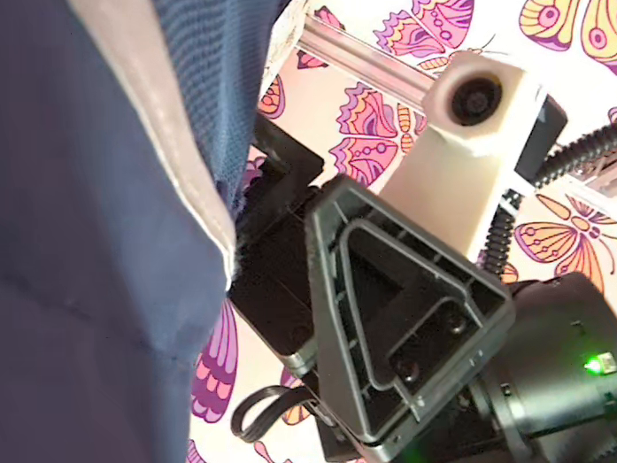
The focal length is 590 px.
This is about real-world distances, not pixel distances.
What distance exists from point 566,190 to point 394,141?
202mm

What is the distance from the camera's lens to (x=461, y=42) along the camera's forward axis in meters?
0.733

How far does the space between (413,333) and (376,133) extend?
0.639 metres

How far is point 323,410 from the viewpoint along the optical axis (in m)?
0.209

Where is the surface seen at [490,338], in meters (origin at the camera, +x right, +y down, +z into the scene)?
(0.054, 0.031, 0.216)

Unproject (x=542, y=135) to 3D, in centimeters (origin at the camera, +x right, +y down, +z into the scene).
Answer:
(8.3, -3.5, 25.2)

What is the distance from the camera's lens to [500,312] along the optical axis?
215 millimetres

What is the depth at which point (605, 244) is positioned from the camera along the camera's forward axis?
82.3cm

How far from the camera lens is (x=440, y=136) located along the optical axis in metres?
0.258

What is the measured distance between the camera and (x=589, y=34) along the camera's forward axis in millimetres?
644

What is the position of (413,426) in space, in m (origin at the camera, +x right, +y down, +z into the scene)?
(0.030, 0.057, 0.210)

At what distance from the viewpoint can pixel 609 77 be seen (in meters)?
0.686

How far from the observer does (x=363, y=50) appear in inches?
32.15

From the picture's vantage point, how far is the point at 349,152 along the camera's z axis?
32.16 inches
